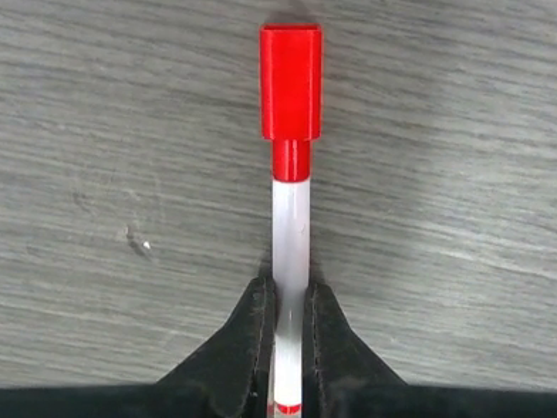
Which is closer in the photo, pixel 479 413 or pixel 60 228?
pixel 479 413

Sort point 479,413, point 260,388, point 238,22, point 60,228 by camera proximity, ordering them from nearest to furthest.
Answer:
point 479,413 → point 260,388 → point 238,22 → point 60,228

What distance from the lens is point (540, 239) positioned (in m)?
0.14

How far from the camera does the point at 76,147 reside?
13.7 centimetres

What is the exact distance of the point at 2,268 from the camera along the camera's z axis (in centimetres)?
15.1

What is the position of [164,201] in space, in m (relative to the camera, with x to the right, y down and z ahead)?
(-0.029, -0.002, 0.142)

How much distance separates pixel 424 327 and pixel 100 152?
9.8 cm

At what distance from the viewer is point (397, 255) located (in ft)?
0.48

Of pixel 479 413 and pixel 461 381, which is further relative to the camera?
pixel 461 381

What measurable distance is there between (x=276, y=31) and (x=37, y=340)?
0.364 ft

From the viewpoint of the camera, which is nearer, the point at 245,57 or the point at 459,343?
the point at 245,57

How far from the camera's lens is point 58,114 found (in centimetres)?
13.4

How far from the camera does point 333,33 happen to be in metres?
0.12

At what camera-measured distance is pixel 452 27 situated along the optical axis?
0.406 ft

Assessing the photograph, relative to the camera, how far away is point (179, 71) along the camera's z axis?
129mm

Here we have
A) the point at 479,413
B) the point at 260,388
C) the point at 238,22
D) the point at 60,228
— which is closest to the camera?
the point at 479,413

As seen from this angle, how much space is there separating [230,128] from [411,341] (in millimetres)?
78

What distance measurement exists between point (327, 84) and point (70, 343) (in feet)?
0.34

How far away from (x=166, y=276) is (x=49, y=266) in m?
0.03

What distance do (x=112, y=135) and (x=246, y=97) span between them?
3.4cm

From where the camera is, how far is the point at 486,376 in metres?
0.16

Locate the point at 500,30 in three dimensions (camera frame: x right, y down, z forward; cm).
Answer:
(5.0, -4.0, 12.4)

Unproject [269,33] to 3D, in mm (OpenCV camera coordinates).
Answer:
(-2, -35, 112)
